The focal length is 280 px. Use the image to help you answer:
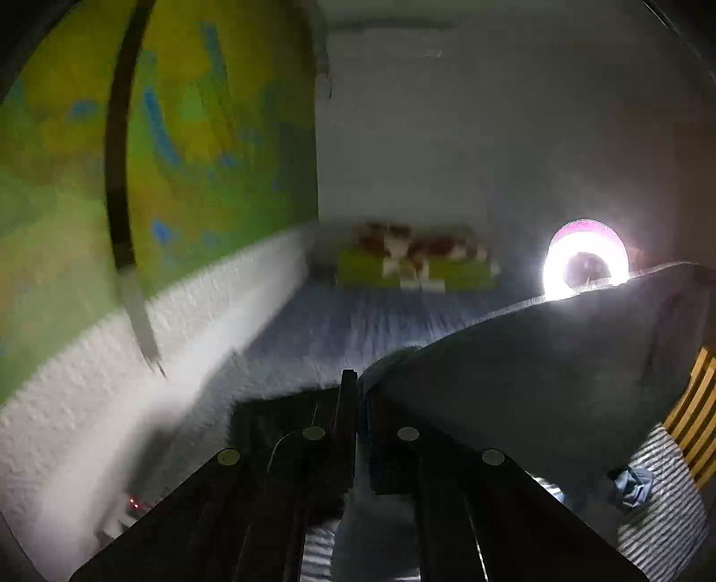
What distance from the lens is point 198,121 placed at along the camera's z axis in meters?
0.530

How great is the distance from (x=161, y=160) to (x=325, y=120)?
1.383 m

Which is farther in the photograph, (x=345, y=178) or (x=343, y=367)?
(x=345, y=178)

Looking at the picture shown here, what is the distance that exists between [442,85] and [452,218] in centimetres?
91.9

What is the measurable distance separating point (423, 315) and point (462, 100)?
55.01 inches

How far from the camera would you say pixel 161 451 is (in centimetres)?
50.6

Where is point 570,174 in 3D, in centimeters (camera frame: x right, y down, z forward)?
(139.4, -84.8, 126.1)

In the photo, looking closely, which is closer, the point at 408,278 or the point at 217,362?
the point at 217,362

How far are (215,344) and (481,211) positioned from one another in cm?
168.0

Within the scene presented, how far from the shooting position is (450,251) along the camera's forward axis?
1.485 m

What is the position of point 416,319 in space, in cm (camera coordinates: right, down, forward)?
(26.1, 7.2, 122.2)

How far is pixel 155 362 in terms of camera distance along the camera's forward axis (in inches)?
21.21

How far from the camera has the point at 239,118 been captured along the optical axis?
28.22 inches

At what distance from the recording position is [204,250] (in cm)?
70.2

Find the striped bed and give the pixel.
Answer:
(662, 528)

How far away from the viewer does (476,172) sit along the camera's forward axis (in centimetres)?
150.9

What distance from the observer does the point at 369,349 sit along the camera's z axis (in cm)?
102.0

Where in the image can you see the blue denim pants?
[551, 372]
